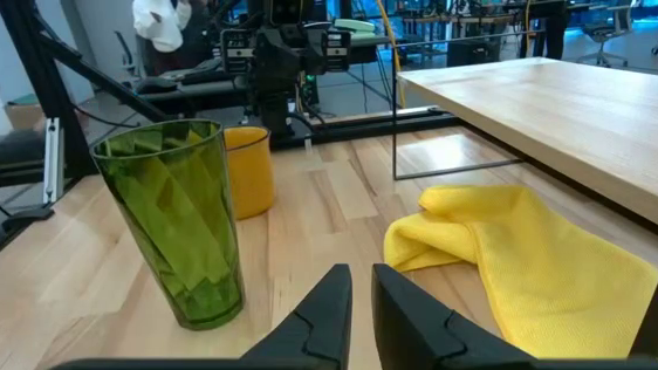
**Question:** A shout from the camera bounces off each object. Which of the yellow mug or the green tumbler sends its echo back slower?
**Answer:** The yellow mug.

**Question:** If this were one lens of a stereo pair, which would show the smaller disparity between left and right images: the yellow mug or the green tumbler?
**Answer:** The yellow mug.

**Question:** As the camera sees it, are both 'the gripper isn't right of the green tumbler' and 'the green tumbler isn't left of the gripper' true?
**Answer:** No.

